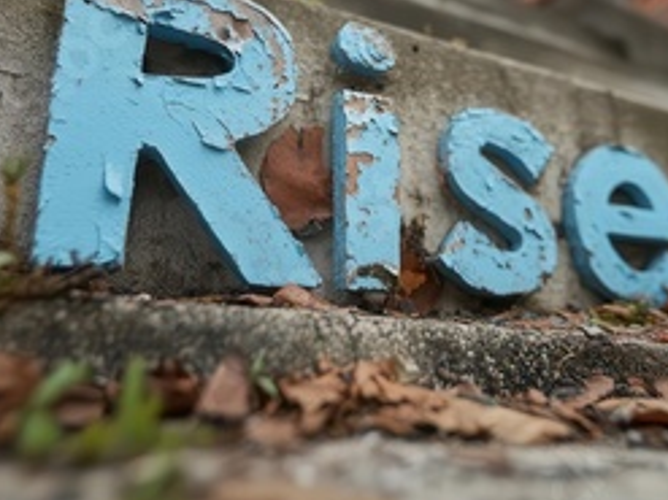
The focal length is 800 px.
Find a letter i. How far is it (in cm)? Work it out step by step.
Pixel: (366, 168)
Edges: (361, 25), (369, 290)
Span in the image = √((369 − 361)² + (290 − 25)²) = 265 px
Actual span ≈ 14.9 cm
Distance = focal length × actual span / span in the image = 800 × 14.9 / 265 = 45.0 cm
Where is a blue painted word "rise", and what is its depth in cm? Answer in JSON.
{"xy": [358, 144], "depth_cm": 45.4}
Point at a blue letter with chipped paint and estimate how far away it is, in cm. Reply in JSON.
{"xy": [163, 117], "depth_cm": 40.1}
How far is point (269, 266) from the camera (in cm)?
40.9
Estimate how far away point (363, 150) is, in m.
0.46
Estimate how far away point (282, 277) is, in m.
0.41
